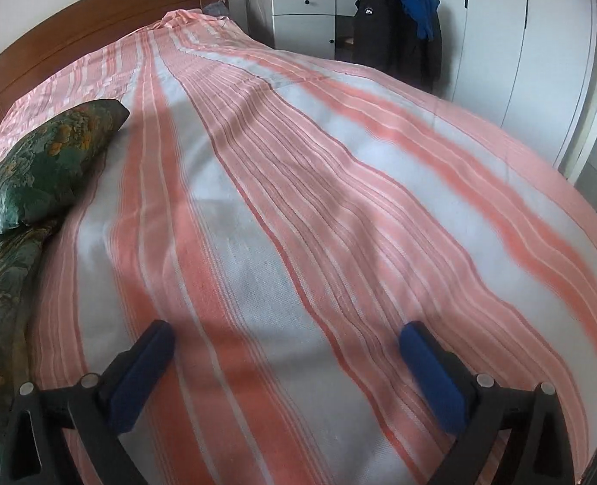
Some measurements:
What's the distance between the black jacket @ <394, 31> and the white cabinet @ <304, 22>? Roughly 0.571 metres.
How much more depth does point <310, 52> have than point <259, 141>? Close to 1.225 metres.
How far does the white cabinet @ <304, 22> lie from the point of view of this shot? Depth: 1.272 metres.
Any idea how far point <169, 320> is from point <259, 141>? Roughly 0.170 metres.
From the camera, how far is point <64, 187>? It's 0.146 metres away.
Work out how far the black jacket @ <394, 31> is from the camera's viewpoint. 1.160 metres or so.
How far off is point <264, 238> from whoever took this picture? Approximately 0.146 metres.
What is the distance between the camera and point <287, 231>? Its depth is about 0.149 metres.
